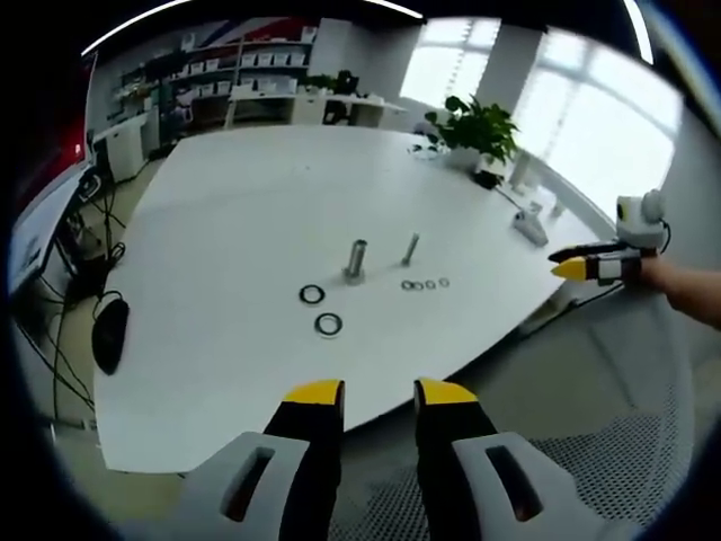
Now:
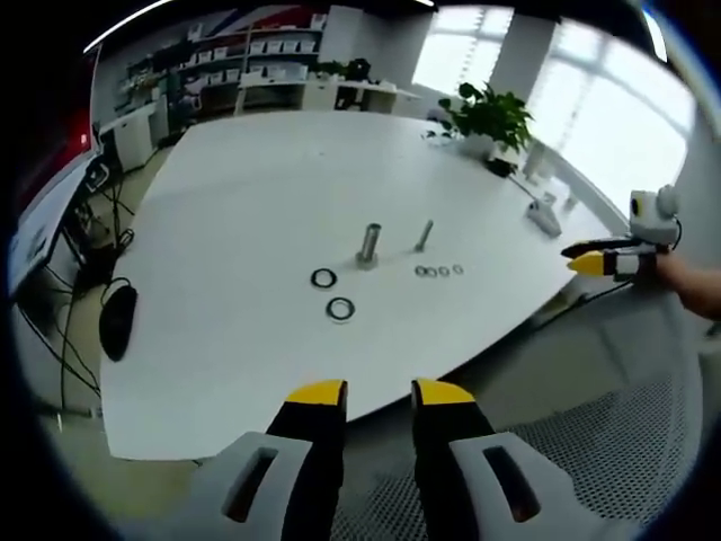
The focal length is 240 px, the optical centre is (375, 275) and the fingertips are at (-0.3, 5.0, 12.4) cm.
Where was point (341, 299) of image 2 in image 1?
[329, 314]
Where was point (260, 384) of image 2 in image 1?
[251, 397]
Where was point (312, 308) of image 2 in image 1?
[300, 323]
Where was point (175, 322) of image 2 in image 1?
[166, 335]
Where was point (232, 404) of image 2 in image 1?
[224, 415]
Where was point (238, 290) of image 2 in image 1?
[228, 305]
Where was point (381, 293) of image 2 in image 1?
[368, 308]
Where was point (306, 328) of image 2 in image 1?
[295, 342]
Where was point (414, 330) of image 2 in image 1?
[401, 343]
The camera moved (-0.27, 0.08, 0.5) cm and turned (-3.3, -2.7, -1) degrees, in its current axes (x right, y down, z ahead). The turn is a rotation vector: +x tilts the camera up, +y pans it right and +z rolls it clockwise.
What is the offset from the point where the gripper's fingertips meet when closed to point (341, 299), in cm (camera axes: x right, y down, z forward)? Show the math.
Same point in image 1: (329, 314)
Lens distortion: small
Without the rotation = (329, 314) rotated by (3.3, 2.7, 1) degrees = (340, 299)
Disparity in x = 340 - 341 = -1 px, too small to triangulate
Depth by eye: about 29.8 cm
Right of the camera = (x - centre x) * depth / focal length = (341 - 375) * 29.8 / 240 = -4.2 cm
Down from the camera = (y - centre y) * depth / focal length = (299 - 275) * 29.8 / 240 = 3.0 cm
Offset = (right, down, depth) - fingertips = (-4.2, 3.0, 29.8) - (-0.3, 5.0, 12.4) = (-3.9, -2.0, 17.4) cm
If I closed now, would that point be between the fingertips? no
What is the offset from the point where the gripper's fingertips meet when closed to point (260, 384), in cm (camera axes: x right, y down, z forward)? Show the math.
Same point in image 1: (251, 397)
Lens distortion: too large to triangulate
Depth by eye: about 20.8 cm
Right of the camera: about -11.9 cm
Down from the camera: about 11.3 cm
Offset = (right, down, depth) - fingertips = (-11.9, 11.3, 20.8) - (-0.3, 5.0, 12.4) = (-11.6, 6.3, 8.4) cm
If I closed now, would that point be between the fingertips? no
